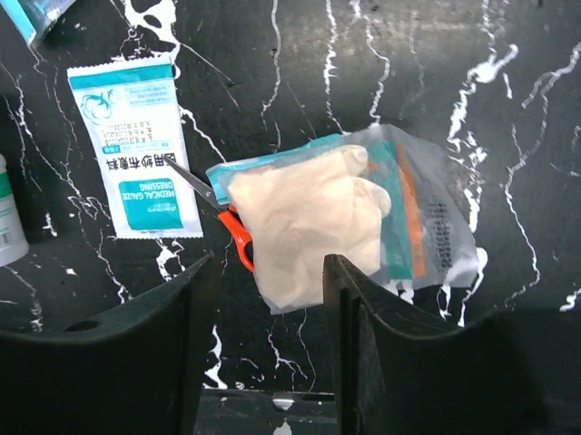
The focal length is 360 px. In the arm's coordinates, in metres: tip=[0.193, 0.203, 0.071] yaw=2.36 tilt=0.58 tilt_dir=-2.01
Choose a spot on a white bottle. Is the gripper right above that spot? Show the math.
White bottle: at (13, 240)
Where the gripper would land: (290, 227)
Gap right in the picture ≈ -0.172 m
Gap up in the picture ≈ -0.020 m
Picture right, in the arm's axes = (cos(yaw), sin(yaw)) = (cos(2.36), sin(2.36)) = (-0.710, 0.704)
Picture up, in the arm's axes = (-sin(yaw), cos(yaw)) = (-0.704, -0.710)
Move = gap right * picture right + gap up * picture up = -0.172 * (-0.710, 0.704) + (-0.020) * (-0.704, -0.710) = (0.136, -0.107) m
New position = tip + move = (0.193, 0.203) + (0.136, -0.107) = (0.329, 0.096) m
Distance to move = sqrt(0.136^2 + (-0.107)^2) = 0.173 m
Lined up (within 0.02 m)? 0.173 >= 0.02, so no
